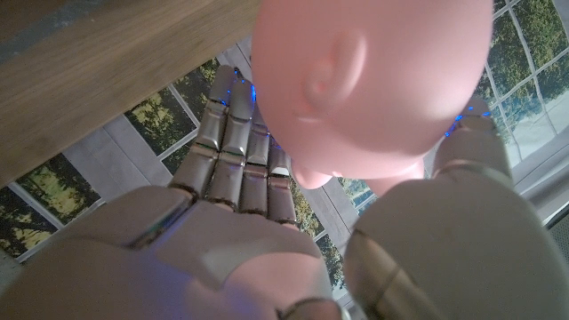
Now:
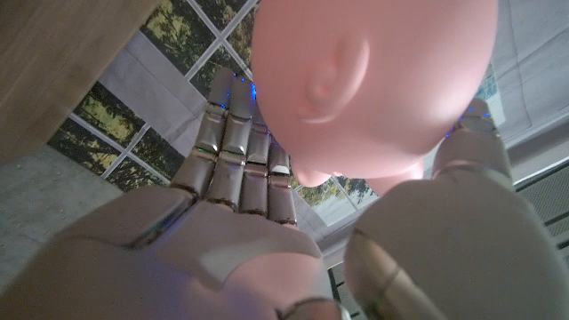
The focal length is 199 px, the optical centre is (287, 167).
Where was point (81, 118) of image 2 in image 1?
[22, 188]
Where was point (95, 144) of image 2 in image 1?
[27, 218]
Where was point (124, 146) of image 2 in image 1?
[65, 222]
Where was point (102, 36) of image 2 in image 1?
[83, 116]
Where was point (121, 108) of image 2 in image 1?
[77, 180]
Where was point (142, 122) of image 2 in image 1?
[97, 196]
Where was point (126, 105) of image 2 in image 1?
[84, 178]
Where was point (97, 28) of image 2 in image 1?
[80, 110]
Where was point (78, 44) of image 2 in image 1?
[54, 121]
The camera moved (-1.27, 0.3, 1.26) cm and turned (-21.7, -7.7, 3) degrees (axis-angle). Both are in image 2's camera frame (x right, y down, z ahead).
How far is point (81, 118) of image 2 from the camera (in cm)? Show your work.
In image 1: (22, 188)
Lens distortion: small
Corrected for the turn = (22, 188) rotated by (21.7, 7.7, -3) degrees = (81, 125)
Shift in y = 125 - 118 = 7 px, too small to triangulate
Depth by eye ≈ 47.1 cm
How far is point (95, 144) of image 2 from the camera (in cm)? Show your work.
In image 1: (27, 218)
Lens distortion: small
Corrected for the turn = (27, 218) rotated by (21.7, 7.7, -3) degrees = (95, 150)
Shift in y = 150 - 144 = 6 px, too small to triangulate
Depth by eye ≈ 49.8 cm
